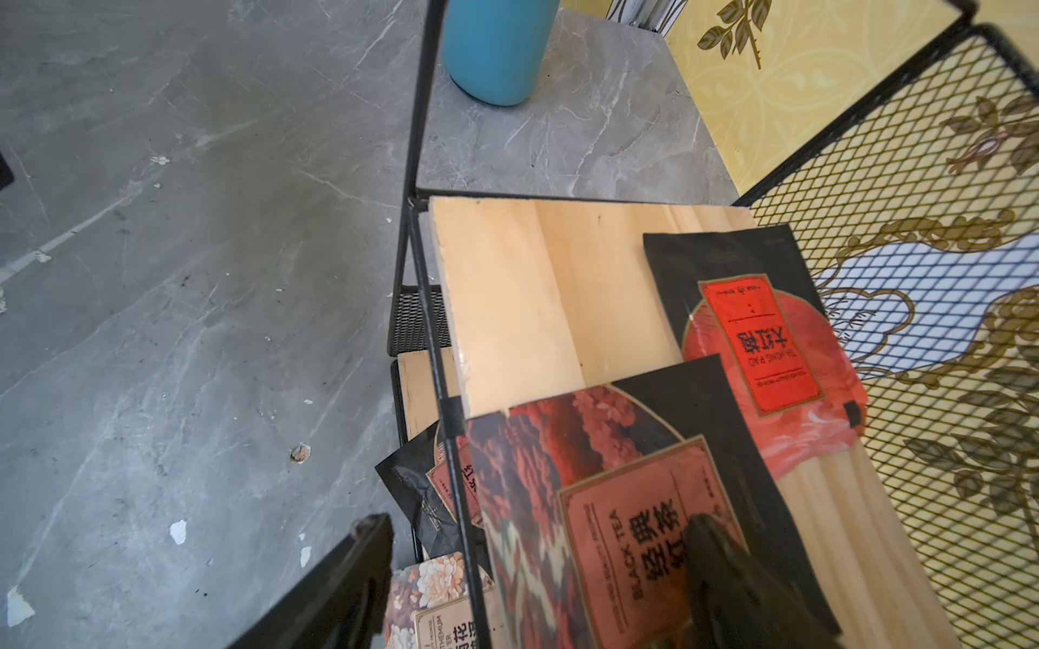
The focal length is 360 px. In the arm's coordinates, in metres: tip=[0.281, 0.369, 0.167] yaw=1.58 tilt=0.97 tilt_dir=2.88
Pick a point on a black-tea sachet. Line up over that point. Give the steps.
Black-tea sachet: at (618, 506)
Where the gripper would land: (532, 535)
Error right in the image ≈ 0.018 m
Error up in the image ≈ 0.007 m
Image right, in the arm's axes = (cos(yaw), sin(yaw)) = (cos(1.58), sin(1.58)) = (-0.009, 1.000)
Image up, in the arm's axes = (-sin(yaw), cos(yaw)) = (-1.000, -0.009)
Move = error right × image right + error up × image up = 0.018 × (-0.009, 1.000) + 0.007 × (-1.000, -0.009) = (-0.007, 0.018) m
Target = tip + move = (0.281, 0.369) + (-0.007, 0.018) = (0.274, 0.387) m
Distance to move = √((-0.007)² + 0.018²) = 0.019 m
Lined up to begin with (within 0.02 m)? 0.019 < 0.02, so yes
